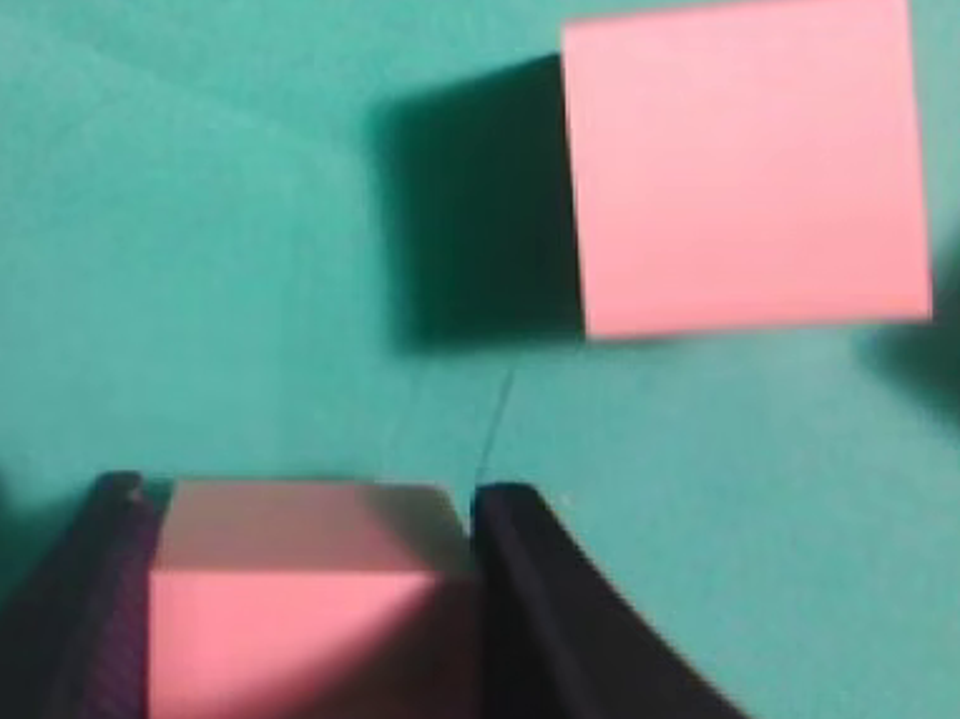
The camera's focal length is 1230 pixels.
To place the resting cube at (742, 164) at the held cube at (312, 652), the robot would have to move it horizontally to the left in the image.
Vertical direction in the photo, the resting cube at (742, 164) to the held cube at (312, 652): down.
